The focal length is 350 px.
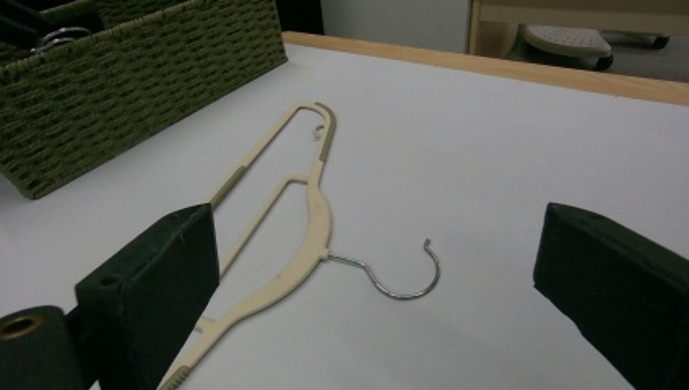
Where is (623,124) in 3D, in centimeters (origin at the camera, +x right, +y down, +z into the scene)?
(25.6, -6.6, 32.0)

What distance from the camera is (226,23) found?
17.75 inches

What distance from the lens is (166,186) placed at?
1.146 ft

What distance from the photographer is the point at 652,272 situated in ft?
0.213

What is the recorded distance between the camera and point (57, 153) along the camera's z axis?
0.359 m

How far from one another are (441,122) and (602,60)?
164.2cm

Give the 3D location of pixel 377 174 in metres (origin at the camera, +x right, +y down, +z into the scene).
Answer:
(0.031, -0.019, 0.318)

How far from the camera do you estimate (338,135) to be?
37.3cm

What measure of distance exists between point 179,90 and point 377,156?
0.271 meters

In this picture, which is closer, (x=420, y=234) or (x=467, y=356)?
(x=467, y=356)

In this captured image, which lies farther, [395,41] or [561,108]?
[395,41]

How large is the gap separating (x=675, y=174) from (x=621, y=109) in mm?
97

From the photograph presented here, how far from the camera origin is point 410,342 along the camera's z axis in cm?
20.3

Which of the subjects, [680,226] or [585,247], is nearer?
[585,247]

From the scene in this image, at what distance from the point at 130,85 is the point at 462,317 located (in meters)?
0.406

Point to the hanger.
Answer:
[314, 220]

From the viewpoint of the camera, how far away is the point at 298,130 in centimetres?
39.1

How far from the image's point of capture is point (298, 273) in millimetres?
245
